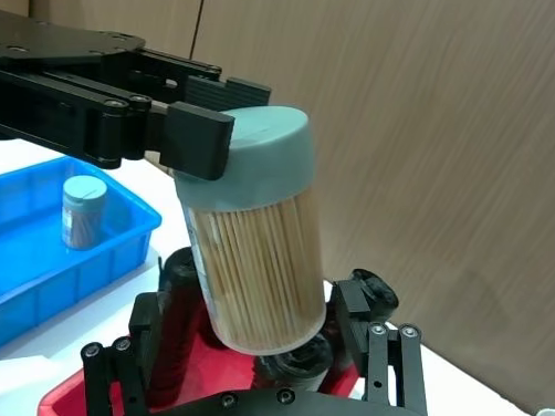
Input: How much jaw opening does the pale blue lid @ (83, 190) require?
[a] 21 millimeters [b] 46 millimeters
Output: [b]
